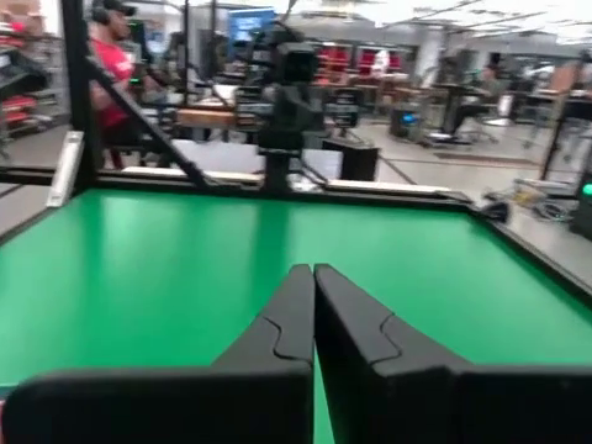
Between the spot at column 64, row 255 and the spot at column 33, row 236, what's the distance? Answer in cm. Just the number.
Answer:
8.9
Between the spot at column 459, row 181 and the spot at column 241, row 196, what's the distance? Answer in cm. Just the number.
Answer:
400.7
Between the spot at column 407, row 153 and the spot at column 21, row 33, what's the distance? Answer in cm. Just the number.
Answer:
484.2
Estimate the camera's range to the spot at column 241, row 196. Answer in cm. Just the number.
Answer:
77.6
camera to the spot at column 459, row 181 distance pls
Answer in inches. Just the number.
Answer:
170.4
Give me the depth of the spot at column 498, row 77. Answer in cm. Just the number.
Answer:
524.7
